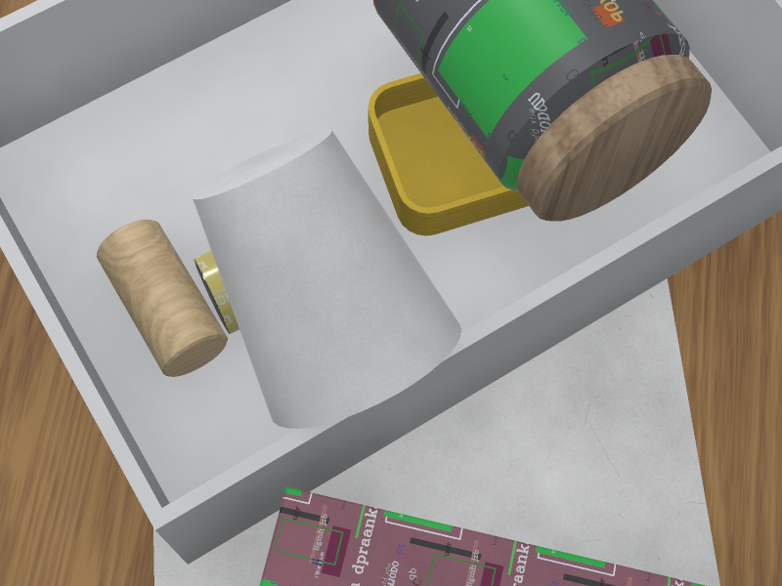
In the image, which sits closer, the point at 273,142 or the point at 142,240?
the point at 142,240

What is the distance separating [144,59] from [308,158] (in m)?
0.168

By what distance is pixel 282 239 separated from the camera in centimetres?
39.3

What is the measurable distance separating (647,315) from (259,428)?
163mm

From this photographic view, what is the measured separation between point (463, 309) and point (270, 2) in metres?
0.163

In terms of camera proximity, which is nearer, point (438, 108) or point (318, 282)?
point (318, 282)

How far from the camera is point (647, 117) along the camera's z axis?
0.436 meters

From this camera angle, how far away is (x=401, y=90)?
52.1 centimetres

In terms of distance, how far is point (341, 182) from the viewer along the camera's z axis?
0.401 m

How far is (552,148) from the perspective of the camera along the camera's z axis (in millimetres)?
432

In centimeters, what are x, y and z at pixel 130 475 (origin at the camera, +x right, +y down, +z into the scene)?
(-8.5, 6.0, 40.7)

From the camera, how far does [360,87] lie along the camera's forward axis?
0.541m

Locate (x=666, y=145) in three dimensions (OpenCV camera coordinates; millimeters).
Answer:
(104, -56, 472)

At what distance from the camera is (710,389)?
0.498 m

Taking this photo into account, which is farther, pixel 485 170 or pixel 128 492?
pixel 485 170

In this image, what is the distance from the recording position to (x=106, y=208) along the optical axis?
0.519 m

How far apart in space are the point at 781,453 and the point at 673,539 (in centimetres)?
5.6
